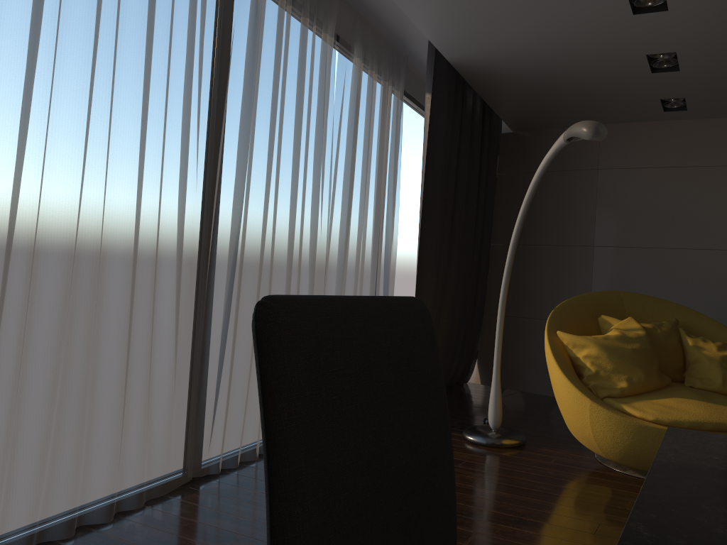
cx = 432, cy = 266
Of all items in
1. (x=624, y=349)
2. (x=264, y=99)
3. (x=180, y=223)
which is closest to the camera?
(x=180, y=223)

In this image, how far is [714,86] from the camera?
14.6ft

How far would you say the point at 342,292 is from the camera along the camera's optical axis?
13.0ft

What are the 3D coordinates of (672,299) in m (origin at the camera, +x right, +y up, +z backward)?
(2.04, -0.28, -5.30)

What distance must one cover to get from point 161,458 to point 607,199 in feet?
13.9

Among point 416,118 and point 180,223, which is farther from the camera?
point 416,118

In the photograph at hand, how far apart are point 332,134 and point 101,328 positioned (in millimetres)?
1918

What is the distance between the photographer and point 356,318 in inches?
28.4

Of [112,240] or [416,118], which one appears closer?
[112,240]

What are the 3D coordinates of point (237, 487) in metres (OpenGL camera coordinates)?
(-0.89, -1.00, -2.84)

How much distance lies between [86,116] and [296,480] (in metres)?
2.02

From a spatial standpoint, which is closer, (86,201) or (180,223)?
(86,201)

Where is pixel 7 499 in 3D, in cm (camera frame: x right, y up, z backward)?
(-137, -76, -202)

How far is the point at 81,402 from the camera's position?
2211mm

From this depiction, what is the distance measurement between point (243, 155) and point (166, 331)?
89 cm

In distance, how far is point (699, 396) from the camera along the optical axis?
3.45 meters

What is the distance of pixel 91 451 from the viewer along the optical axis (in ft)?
7.59

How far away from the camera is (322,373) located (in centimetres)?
63

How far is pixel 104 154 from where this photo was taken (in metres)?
2.26

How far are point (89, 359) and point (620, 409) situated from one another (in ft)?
8.17

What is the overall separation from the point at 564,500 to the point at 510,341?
3110mm

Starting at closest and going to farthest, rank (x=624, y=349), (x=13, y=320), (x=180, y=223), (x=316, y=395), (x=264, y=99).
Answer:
1. (x=316, y=395)
2. (x=13, y=320)
3. (x=180, y=223)
4. (x=264, y=99)
5. (x=624, y=349)

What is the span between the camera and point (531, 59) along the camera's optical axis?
13.6 feet
